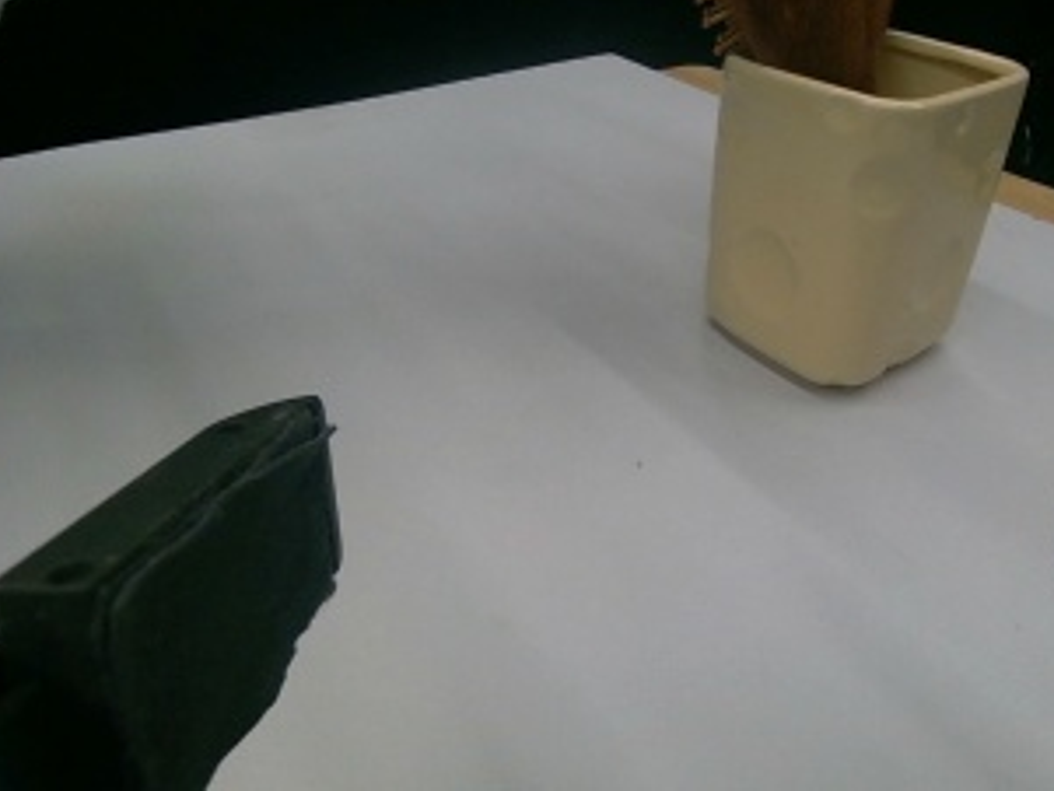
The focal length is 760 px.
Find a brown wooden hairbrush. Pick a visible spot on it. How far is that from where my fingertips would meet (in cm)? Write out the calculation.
Where the fingertips would meet: at (696, 414), depth: about 11.2 cm
Brown wooden hairbrush: at (793, 5), depth: about 24.7 cm
Ahead = object depth - fingertip depth = 24.7 - 11.2 = 13.5 cm
Right of the fingertips: about 4.2 cm
Down from the fingertips: about -12.5 cm
Total distance = sqrt(ahead^2 + right^2 + down^2) = sqrt(13.5^2 + 4.2^2 + (-12.5)^2) = 18.9 cm
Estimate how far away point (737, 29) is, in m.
0.250
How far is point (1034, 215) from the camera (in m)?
0.448
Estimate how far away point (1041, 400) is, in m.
0.285
